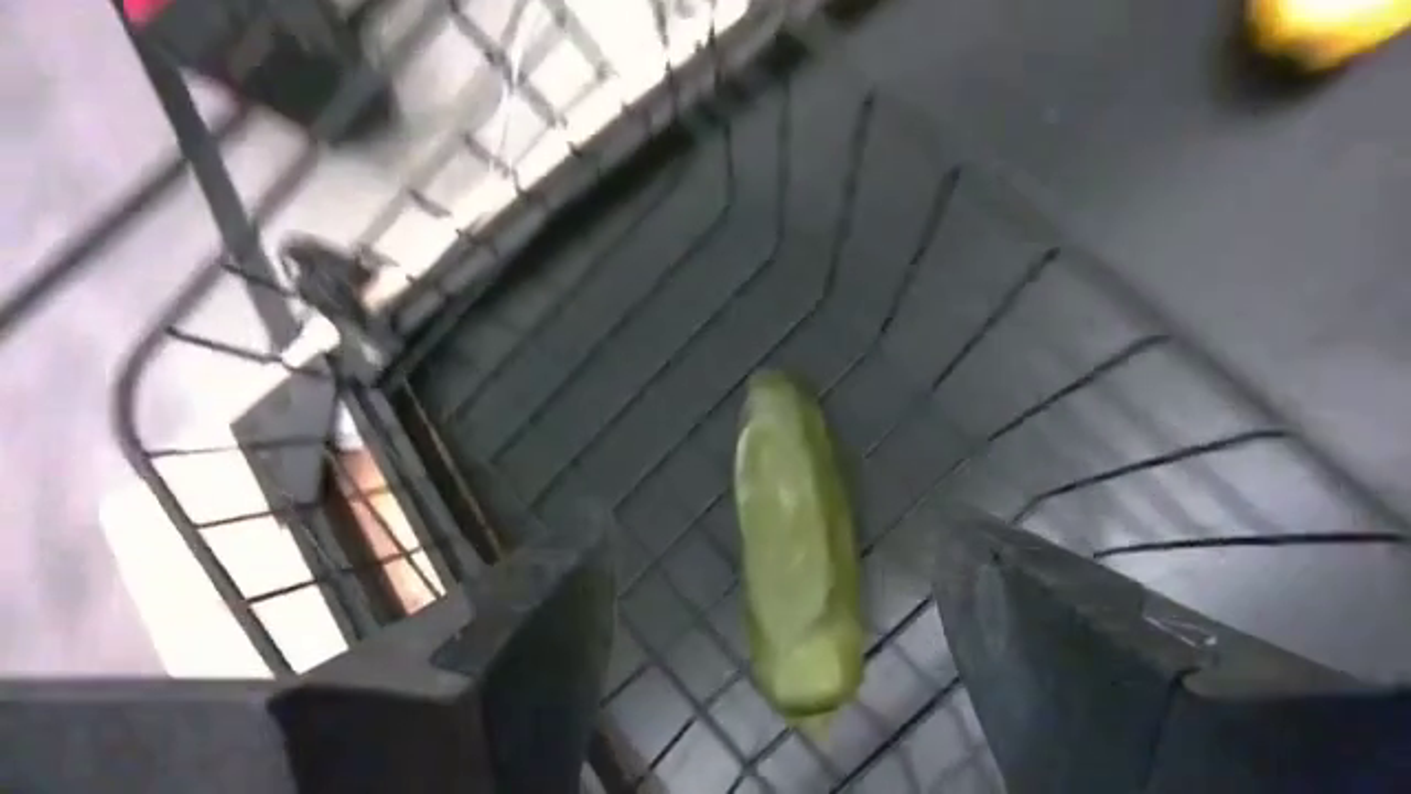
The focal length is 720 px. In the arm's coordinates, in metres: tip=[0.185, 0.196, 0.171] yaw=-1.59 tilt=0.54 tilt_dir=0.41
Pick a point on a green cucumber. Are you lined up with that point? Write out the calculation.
Green cucumber: at (796, 541)
Spot straight below the gripper: (845, 512)
Error right in the image ≈ -0.016 m
Error up in the image ≈ -0.010 m
Image right, in the arm's axes = (cos(yaw), sin(yaw)) = (cos(-1.59), sin(-1.59)) = (-0.019, -1.000)
Image up, in the arm's axes = (-sin(yaw), cos(yaw)) = (1.000, -0.019)
Move = error right × image right + error up × image up = -0.016 × (-0.019, -1.000) + (-0.010) × (1.000, -0.019) = (-0.010, 0.016) m
Target = tip + move = (0.185, 0.196) + (-0.010, 0.016) = (0.175, 0.212) m
Length of the move = √((-0.010)² + 0.016²) = 0.019 m
Lined up (within 0.02 m)? 0.019 < 0.02, so yes
